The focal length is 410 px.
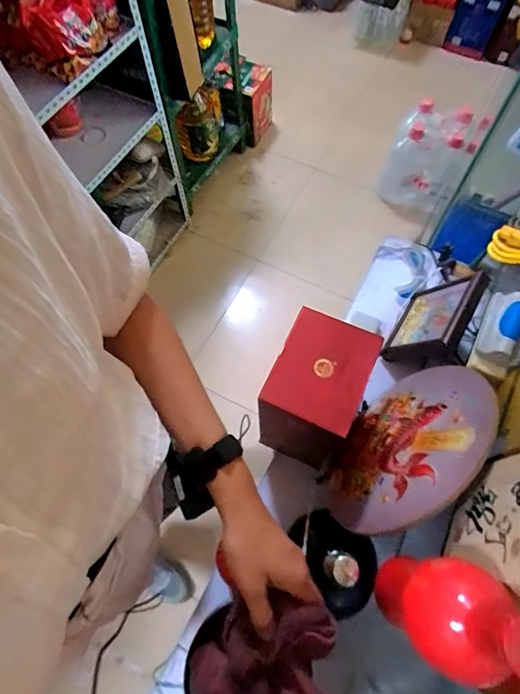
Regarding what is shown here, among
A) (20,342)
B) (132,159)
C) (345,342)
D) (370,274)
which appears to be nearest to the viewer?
(20,342)

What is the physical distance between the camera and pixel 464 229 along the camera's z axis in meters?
0.991

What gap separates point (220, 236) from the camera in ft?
5.957

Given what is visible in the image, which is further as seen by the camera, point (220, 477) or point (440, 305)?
point (440, 305)

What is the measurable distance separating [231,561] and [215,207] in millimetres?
1765

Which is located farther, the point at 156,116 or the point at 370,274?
the point at 156,116

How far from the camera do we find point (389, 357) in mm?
828

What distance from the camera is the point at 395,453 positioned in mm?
599

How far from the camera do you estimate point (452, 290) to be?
0.794 m

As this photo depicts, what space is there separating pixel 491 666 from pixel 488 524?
0.145 meters

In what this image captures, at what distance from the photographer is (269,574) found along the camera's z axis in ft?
1.211

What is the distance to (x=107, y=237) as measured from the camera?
342 mm

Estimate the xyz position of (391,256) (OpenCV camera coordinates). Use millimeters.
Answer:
(305, -208, 949)

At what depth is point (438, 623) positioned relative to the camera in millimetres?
345

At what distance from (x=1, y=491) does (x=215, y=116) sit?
1.717 metres

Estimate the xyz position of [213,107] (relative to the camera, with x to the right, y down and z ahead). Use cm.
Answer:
(-18.2, -93.6, 161.0)

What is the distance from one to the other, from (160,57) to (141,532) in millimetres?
1279

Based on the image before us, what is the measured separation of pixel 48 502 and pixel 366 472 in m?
0.480

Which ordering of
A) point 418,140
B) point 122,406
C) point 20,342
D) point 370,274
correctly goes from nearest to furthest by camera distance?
1. point 20,342
2. point 122,406
3. point 370,274
4. point 418,140

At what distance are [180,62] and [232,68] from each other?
0.480 meters

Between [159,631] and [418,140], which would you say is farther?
[418,140]

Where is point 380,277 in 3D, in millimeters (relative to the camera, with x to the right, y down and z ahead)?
(278, -159, 941)

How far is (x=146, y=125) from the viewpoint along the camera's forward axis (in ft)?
4.287
